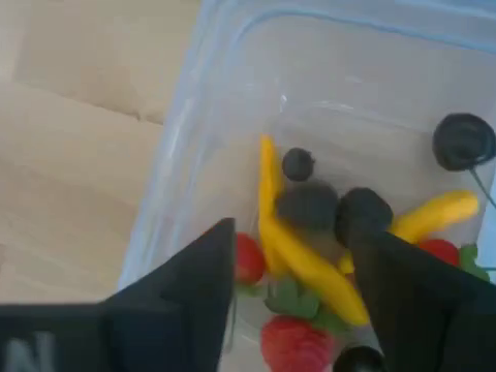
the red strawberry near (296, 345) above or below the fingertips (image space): below
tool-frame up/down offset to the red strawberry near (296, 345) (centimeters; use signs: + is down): 6
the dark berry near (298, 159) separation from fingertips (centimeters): 6
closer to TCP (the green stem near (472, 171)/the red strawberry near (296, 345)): red strawberry
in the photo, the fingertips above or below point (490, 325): above
